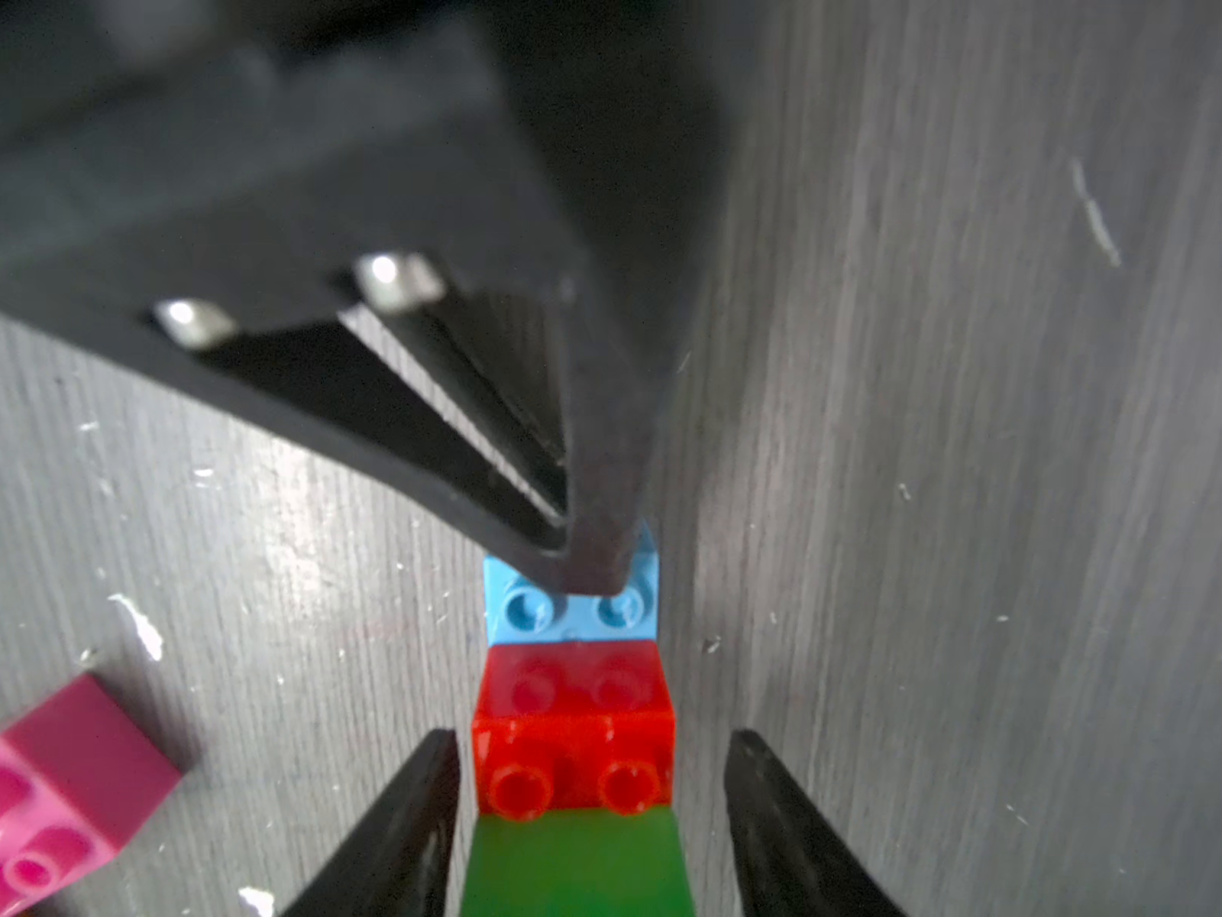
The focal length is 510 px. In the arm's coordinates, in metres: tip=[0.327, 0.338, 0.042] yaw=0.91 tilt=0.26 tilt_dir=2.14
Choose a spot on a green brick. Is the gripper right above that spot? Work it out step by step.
Green brick: pixel (583, 861)
Going straight down, the gripper lands at: (615, 754)
Error right in the picture ≈ -0.006 m
Error up in the picture ≈ 0.003 m
Picture right, in the arm's axes = (cos(yaw), sin(yaw)) = (cos(0.91), sin(0.91)) = (0.614, 0.790)
Picture up, in the arm's axes = (-sin(yaw), cos(yaw)) = (-0.790, 0.614)
Move = error right × picture right + error up × picture up = -0.006 × (0.614, 0.790) + 0.003 × (-0.790, 0.614) = (-0.006, -0.003) m
New position = tip + move = (0.327, 0.338) + (-0.006, -0.003) = (0.321, 0.335) m
Distance to move = √((-0.006)² + (-0.003)²) = 0.007 m
Lined up (within 0.02 m)? 0.007 < 0.02, so yes
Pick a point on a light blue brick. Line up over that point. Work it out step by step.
Light blue brick: pixel (528, 616)
Going straight down, the gripper lands at: (615, 754)
Error right in the picture ≈ -0.015 m
Error up in the picture ≈ 0.026 m
Picture right, in the arm's axes = (cos(yaw), sin(yaw)) = (cos(0.91), sin(0.91)) = (0.614, 0.790)
Picture up, in the arm's axes = (-sin(yaw), cos(yaw)) = (-0.790, 0.614)
Move = error right × picture right + error up × picture up = -0.015 × (0.614, 0.790) + 0.026 × (-0.790, 0.614) = (-0.030, 0.004) m
New position = tip + move = (0.327, 0.338) + (-0.030, 0.004) = (0.297, 0.342) m
Distance to move = √((-0.030)² + 0.004²) = 0.030 m
Lined up already (within 0.02 m)? 0.030 ≥ 0.02, so no
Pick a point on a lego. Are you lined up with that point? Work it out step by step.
Lego: pixel (573, 724)
Going straight down, the gripper lands at: (615, 754)
Error right in the picture ≈ -0.007 m
Error up in the picture ≈ 0.017 m
Picture right, in the arm's axes = (cos(yaw), sin(yaw)) = (cos(0.91), sin(0.91)) = (0.614, 0.790)
Picture up, in the arm's axes = (-sin(yaw), cos(yaw)) = (-0.790, 0.614)
Move = error right × picture right + error up × picture up = -0.007 × (0.614, 0.790) + 0.017 × (-0.790, 0.614) = (-0.018, 0.005) m
New position = tip + move = (0.327, 0.338) + (-0.018, 0.005) = (0.309, 0.343) m
Distance to move = √((-0.018)² + 0.005²) = 0.019 m
Lined up (within 0.02 m)? 0.019 < 0.02, so yes
